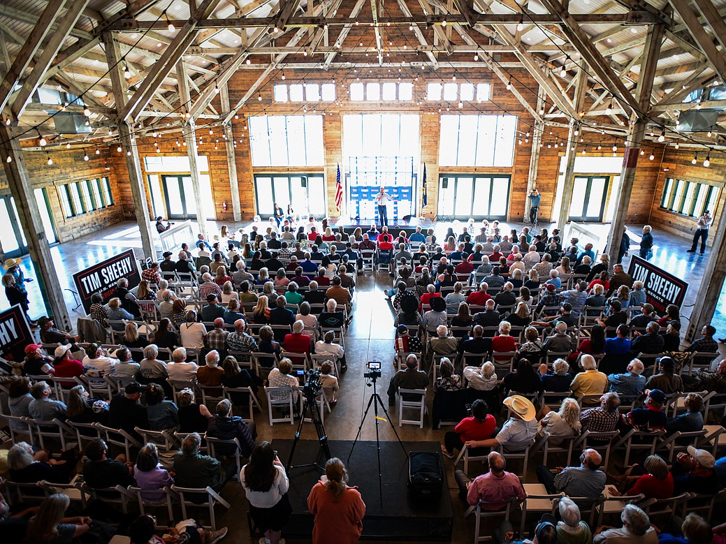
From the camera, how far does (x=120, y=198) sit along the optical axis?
20918mm

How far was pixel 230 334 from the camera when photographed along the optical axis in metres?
6.57

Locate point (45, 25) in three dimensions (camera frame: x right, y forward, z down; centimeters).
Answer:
(-538, 729, -419)

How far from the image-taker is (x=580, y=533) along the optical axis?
3347 millimetres

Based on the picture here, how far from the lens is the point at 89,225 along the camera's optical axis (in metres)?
18.7

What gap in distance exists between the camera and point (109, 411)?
17.2 ft

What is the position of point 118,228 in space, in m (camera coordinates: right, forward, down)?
(-11.30, 19.76, -2.04)

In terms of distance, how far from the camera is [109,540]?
13.1 feet

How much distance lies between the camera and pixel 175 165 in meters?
20.5

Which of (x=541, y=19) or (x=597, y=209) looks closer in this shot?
(x=541, y=19)

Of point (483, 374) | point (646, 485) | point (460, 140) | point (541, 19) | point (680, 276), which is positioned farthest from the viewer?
point (460, 140)

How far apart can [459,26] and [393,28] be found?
308cm

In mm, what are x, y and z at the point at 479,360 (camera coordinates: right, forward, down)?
(1861, 6642, 1413)

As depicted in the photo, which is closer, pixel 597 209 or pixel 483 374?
pixel 483 374

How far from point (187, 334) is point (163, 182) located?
16.7 meters

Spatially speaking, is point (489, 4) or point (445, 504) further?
point (489, 4)

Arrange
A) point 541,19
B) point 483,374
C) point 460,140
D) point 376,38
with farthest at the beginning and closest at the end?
point 460,140, point 376,38, point 541,19, point 483,374

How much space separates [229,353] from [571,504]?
16.3 ft

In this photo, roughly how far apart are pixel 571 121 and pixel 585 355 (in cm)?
1013

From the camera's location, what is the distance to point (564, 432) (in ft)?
15.8

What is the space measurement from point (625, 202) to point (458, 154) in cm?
961

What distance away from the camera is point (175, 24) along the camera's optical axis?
9543 mm

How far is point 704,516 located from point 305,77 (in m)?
18.8
